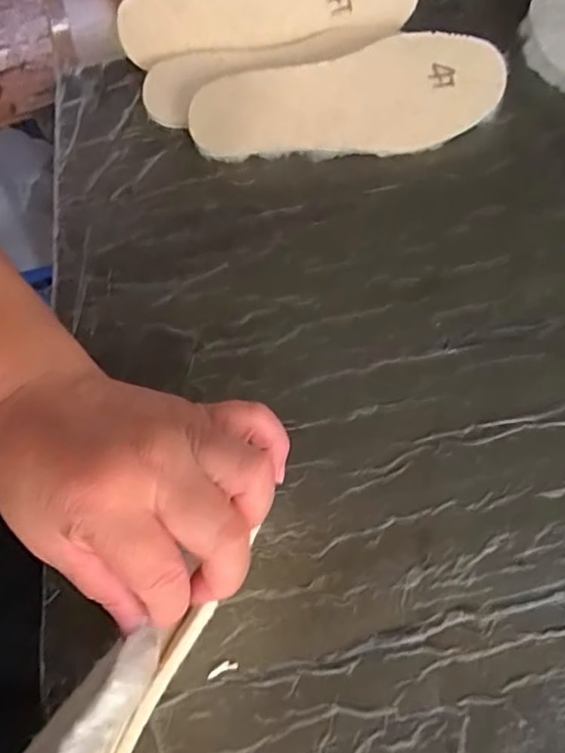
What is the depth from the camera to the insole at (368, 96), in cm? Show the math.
Edges: (192, 140), (508, 70)
True span across the view ≈ 26.4 cm
Span in the image = sqrt((508 - 192)^2 + (140 - 70)^2) = 324 px
Focal length ≈ 570 px
Depth = focal length * true span / span in the image = 570 * 26.4 / 324 = 46.4 cm
